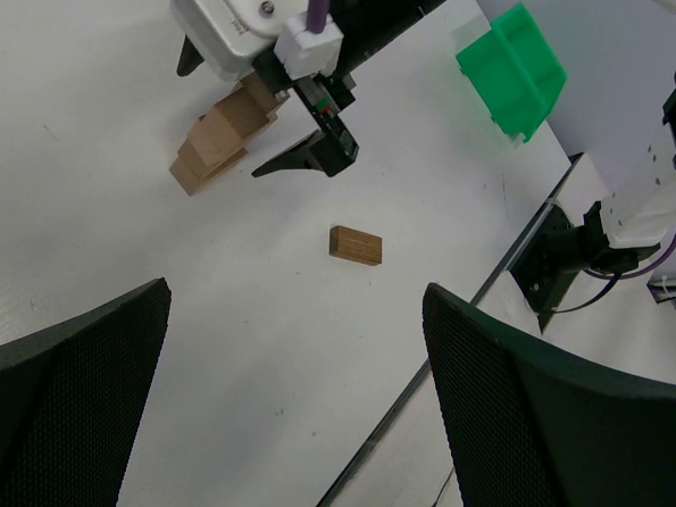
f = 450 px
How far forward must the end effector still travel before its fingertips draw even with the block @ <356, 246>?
approx. 20.6 cm
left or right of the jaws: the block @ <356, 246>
right
